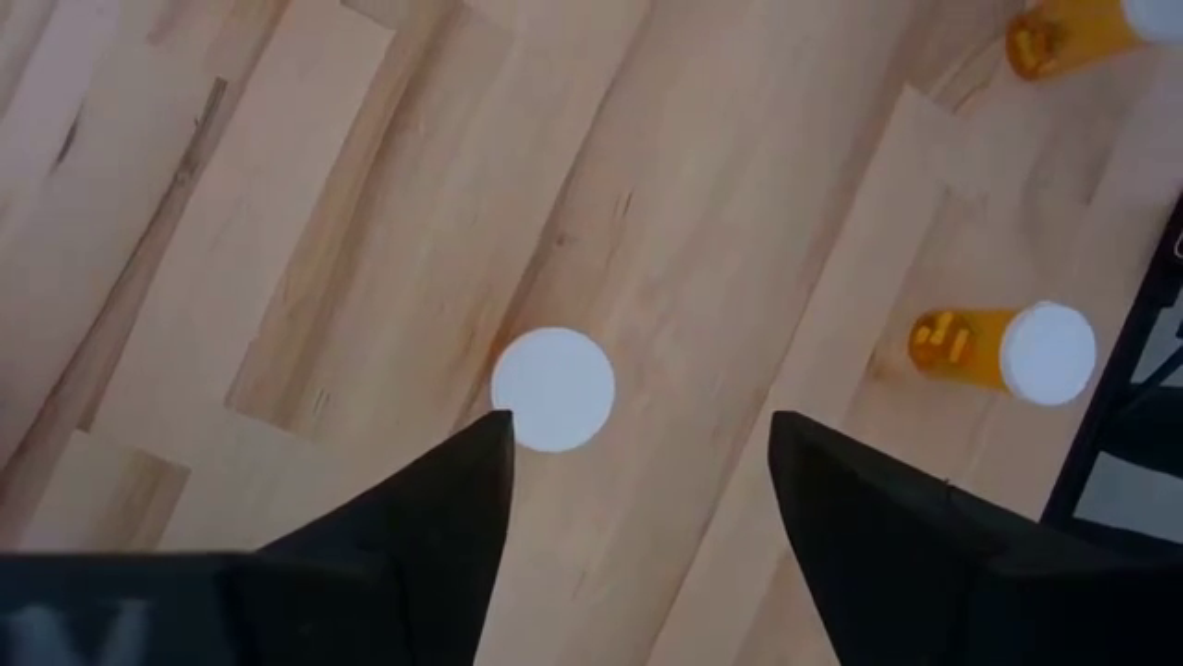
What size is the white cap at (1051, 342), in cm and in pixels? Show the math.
Physical span: about 4.5 cm
Edges: (1032, 402), (1064, 305)
Apparent span = sqrt((1064 - 1032)^2 + (402 - 305)^2) = 102 px
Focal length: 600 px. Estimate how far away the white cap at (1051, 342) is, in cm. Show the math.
Distance from the camera = focal length * physical span / apparent span = 600 * 4.5 / 102 = 26.5 cm
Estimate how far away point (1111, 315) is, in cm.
35.1
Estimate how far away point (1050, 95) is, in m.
0.33
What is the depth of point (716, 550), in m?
0.31
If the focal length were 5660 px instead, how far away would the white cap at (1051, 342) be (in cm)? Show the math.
Distance from the camera = focal length * physical span / apparent span = 5660 * 4.5 / 102 = 249.7 cm
